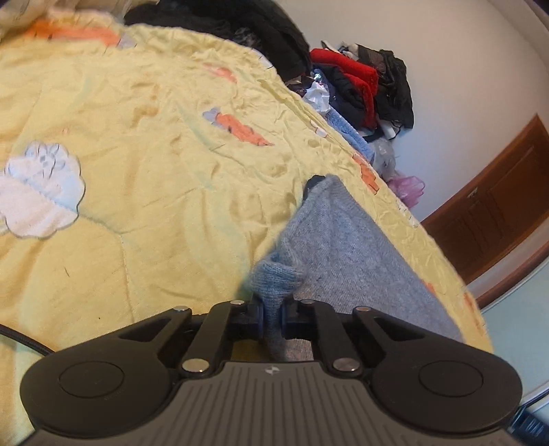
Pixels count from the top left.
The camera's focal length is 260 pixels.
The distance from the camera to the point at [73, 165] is 11.9 cm.
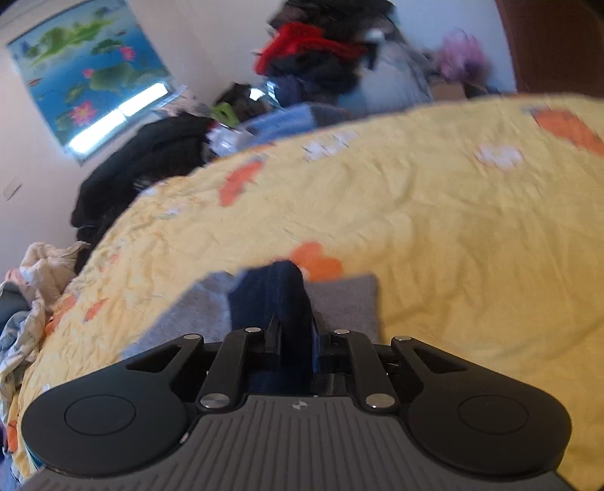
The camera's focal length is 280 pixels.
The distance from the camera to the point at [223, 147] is 82.5 cm.
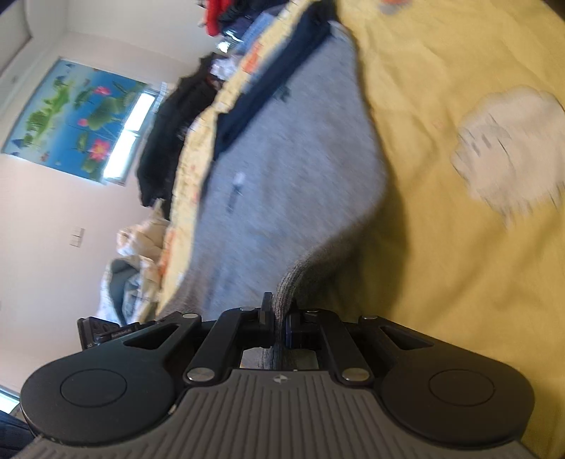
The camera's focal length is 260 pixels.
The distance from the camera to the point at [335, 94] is 23.2 cm.
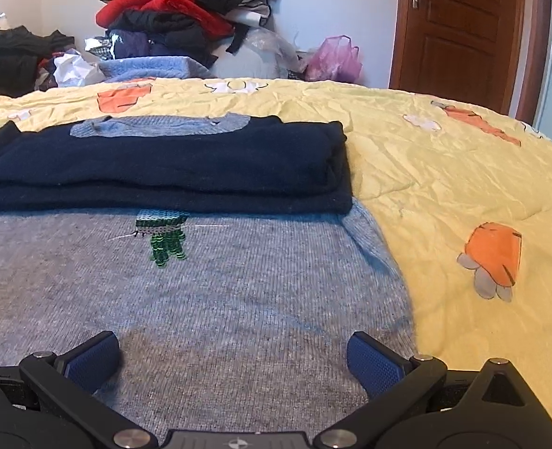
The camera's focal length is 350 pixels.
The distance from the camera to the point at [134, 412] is 10.8 cm.
